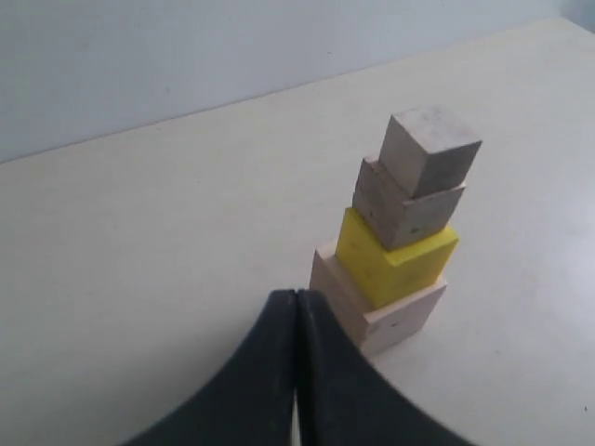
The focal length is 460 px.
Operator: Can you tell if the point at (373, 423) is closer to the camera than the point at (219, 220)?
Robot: yes
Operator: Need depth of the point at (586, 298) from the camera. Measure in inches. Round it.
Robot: 18
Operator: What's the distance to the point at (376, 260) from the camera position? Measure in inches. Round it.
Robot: 13
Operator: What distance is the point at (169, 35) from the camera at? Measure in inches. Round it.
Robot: 22
